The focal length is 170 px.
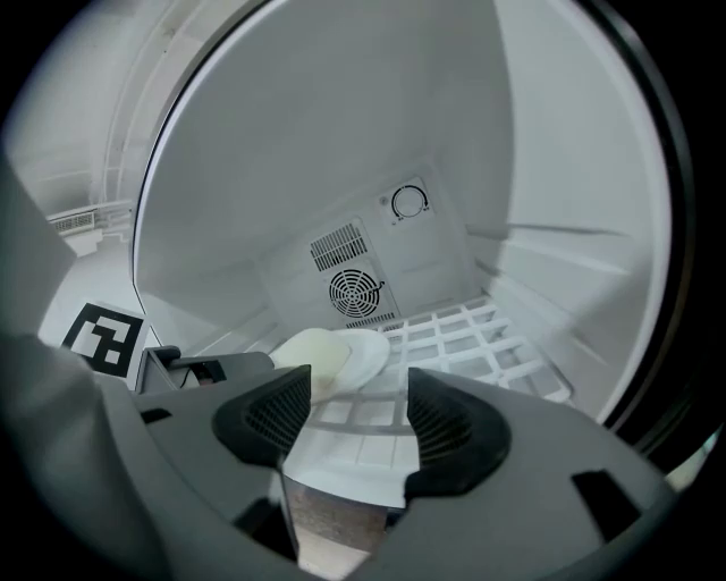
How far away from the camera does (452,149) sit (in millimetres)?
117

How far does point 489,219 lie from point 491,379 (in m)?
0.12

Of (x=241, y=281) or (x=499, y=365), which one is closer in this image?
(x=499, y=365)

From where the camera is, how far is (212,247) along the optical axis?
16.1cm

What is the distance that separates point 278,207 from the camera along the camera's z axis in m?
0.16

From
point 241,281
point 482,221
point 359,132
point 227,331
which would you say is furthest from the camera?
point 241,281

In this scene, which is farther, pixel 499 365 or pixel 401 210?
pixel 401 210

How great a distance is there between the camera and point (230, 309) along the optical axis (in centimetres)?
24.1

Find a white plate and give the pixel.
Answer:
[361, 354]

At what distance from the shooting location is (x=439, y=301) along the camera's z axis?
0.781 ft

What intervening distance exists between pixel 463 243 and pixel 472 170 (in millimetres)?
106

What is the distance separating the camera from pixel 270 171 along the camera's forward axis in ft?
0.33

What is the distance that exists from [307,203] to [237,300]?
0.20m

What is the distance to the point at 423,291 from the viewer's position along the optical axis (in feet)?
0.79

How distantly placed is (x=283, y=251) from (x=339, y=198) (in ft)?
0.46

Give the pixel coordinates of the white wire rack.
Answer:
(478, 339)

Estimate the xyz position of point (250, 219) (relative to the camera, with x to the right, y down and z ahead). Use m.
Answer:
(-0.115, -0.070, 0.154)

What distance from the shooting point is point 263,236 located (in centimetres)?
22.1

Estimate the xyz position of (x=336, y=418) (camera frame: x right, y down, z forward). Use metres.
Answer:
(-0.020, 0.104, 0.117)
